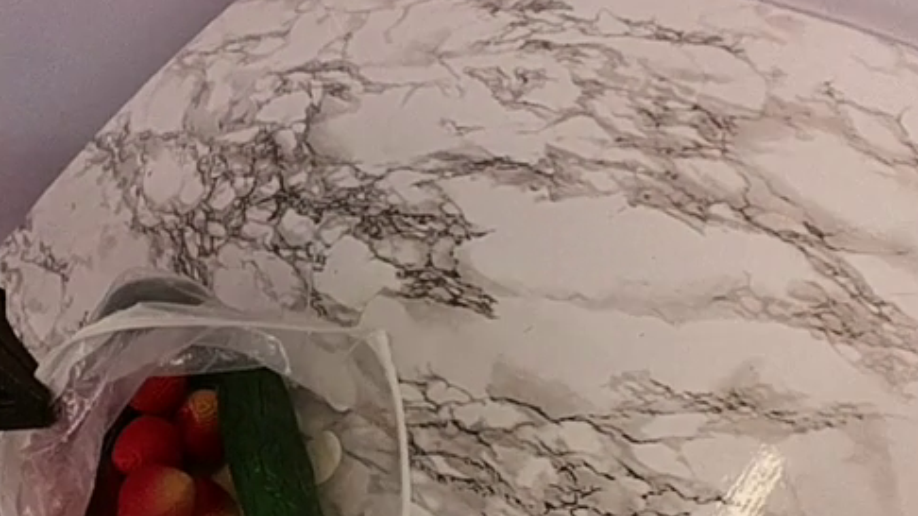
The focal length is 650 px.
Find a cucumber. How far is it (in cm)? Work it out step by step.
Position in the image: (263, 441)
Edge pixels: (239, 497), (312, 477)
Apparent size = sqrt((312 - 239)^2 + (497 - 477)^2) = 76 px
Actual size: about 3.5 cm
Distance = focal length * actual size / apparent size = 650 * 3.5 / 76 = 29.9 cm
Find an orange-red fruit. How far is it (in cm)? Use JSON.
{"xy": [157, 492], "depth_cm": 27.7}
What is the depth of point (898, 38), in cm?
34.6
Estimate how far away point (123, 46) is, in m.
0.671
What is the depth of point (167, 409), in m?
0.326
